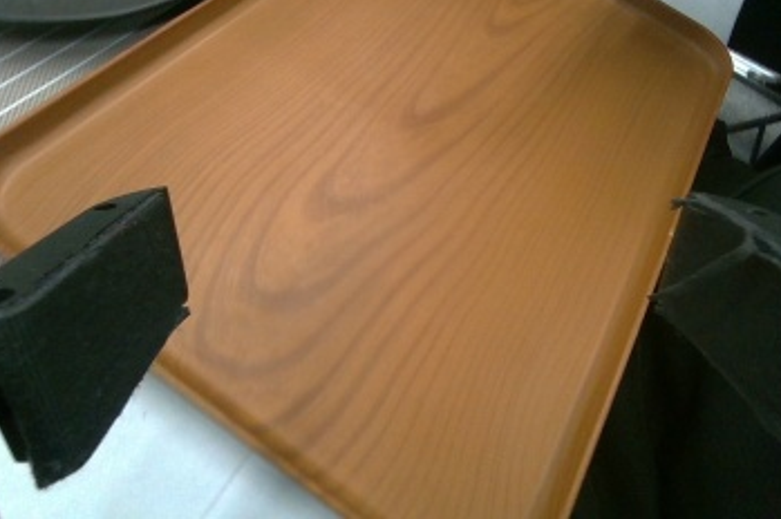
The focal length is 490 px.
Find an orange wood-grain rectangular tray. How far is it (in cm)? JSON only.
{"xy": [386, 206], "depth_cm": 22.8}
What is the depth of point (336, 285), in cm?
20.5
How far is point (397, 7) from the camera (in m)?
0.293
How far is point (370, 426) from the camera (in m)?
0.183
